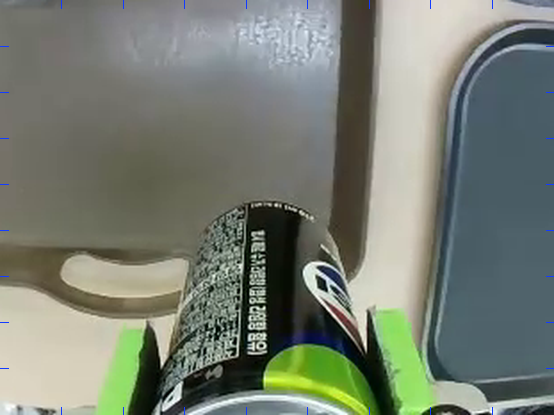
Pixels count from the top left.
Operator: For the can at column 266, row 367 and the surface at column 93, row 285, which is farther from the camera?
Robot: surface at column 93, row 285
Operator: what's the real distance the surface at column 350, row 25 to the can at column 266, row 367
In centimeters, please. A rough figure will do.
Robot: 29
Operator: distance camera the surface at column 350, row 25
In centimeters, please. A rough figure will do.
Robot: 37
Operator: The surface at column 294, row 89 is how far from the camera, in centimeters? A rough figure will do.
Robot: 38
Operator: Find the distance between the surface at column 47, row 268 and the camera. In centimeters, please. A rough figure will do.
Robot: 39
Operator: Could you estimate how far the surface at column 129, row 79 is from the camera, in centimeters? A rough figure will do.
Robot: 37
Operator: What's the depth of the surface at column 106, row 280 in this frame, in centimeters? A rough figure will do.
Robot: 40
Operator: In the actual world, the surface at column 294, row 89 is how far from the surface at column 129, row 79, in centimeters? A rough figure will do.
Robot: 10
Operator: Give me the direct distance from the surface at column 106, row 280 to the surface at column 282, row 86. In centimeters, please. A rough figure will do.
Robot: 16
